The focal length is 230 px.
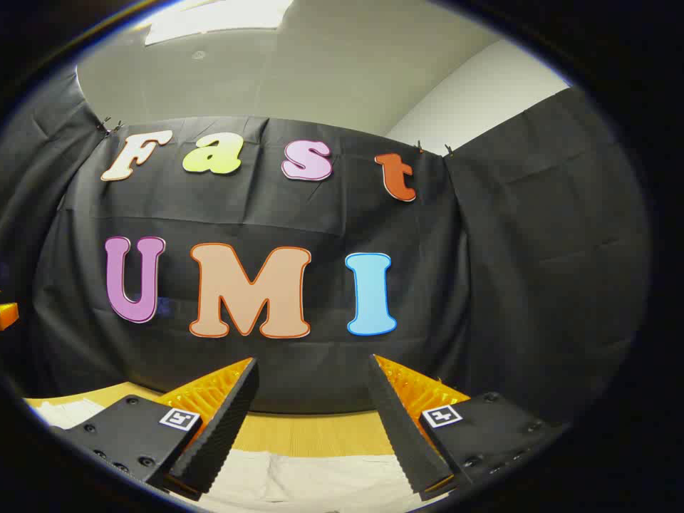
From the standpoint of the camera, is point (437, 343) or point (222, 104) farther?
point (222, 104)

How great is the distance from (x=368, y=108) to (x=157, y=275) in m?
3.335

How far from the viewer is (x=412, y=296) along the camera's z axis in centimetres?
78.6

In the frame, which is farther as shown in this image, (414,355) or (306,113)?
(306,113)

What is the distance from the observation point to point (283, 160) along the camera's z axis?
78.1cm

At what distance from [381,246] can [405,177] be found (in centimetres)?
46.1

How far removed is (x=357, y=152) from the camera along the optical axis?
945mm

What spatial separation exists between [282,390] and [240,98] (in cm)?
327.3

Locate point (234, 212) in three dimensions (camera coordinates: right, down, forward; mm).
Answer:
(-330, -159, 642)

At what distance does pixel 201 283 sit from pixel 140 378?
49.8cm

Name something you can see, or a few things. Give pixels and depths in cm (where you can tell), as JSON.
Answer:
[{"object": "bench", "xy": [312, 433], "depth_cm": 47.4}, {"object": "trousers", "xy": [318, 482]}]

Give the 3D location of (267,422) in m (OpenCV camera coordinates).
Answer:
(-0.207, 0.586, 0.498)

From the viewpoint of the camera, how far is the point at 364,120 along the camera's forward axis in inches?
112.47

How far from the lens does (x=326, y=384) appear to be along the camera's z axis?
608mm

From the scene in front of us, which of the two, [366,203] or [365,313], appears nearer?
[365,313]

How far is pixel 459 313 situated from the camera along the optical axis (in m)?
0.854

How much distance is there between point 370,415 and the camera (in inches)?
24.32

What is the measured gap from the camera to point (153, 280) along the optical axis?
0.491m
